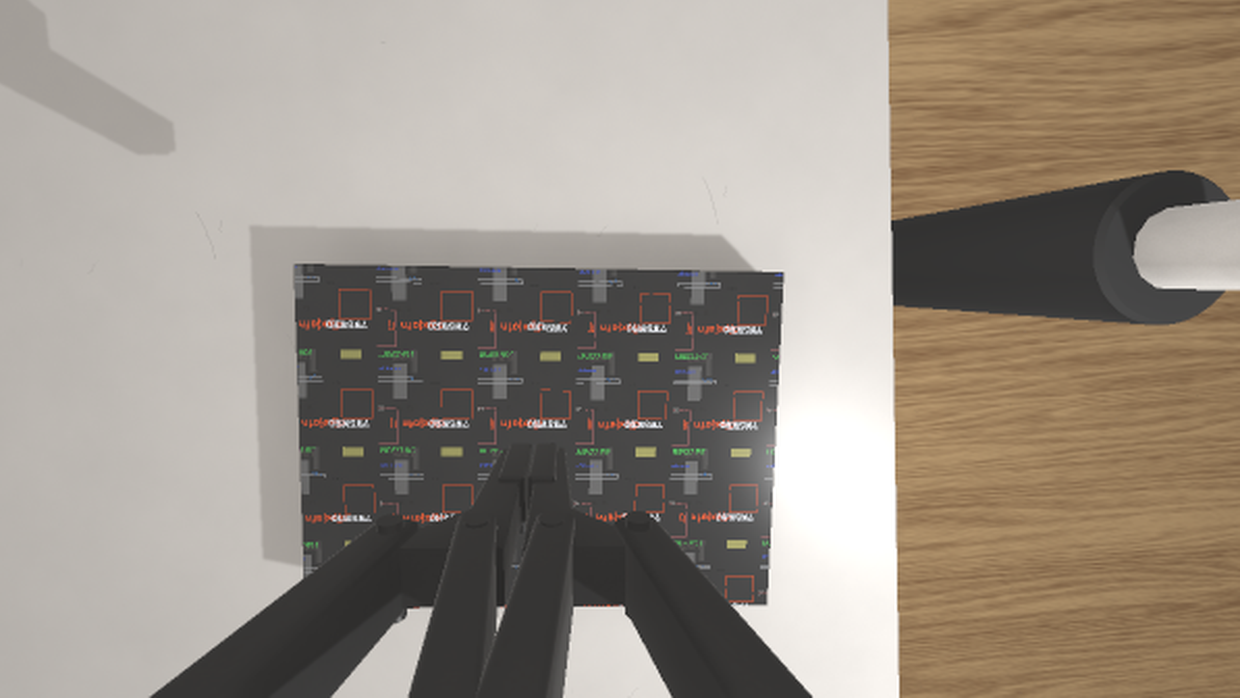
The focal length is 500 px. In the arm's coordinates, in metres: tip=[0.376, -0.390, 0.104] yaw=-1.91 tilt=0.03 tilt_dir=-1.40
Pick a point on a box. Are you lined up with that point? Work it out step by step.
Box: at (532, 370)
Where the gripper would land: (545, 373)
Error right in the picture ≈ -0.007 m
Error up in the picture ≈ 0.002 m
Picture right, in the arm's axes = (cos(yaw), sin(yaw)) = (cos(-1.91), sin(-1.91)) = (-0.333, -0.943)
Picture up, in the arm's axes = (-sin(yaw), cos(yaw)) = (0.943, -0.333)
Move = error right × picture right + error up × picture up = -0.007 × (-0.333, -0.943) + 0.002 × (0.943, -0.333) = (0.004, 0.006) m
Target = tip + move = (0.376, -0.390) + (0.004, 0.006) = (0.380, -0.384) m
Distance to move = √(0.004² + 0.006²) = 0.007 m
Lined up (within 0.02 m)? 0.007 < 0.02, so yes
